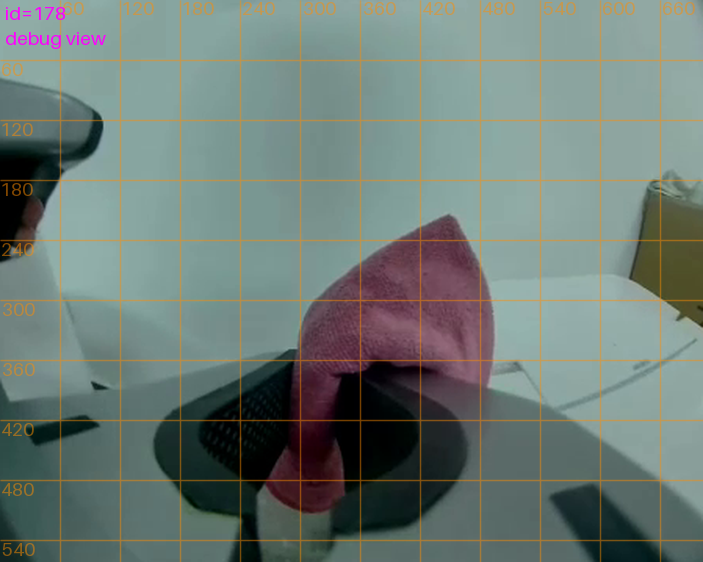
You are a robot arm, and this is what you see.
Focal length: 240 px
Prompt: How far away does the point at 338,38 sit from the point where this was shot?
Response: roughly 0.22 m

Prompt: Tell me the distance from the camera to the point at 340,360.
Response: roughly 0.09 m

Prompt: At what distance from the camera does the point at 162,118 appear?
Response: roughly 0.23 m

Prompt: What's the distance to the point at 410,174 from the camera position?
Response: roughly 0.31 m

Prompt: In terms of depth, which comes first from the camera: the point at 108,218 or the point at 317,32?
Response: the point at 317,32

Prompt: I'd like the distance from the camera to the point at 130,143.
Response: roughly 0.24 m

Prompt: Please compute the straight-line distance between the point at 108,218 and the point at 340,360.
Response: roughly 0.49 m

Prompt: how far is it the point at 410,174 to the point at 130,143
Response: roughly 0.45 m

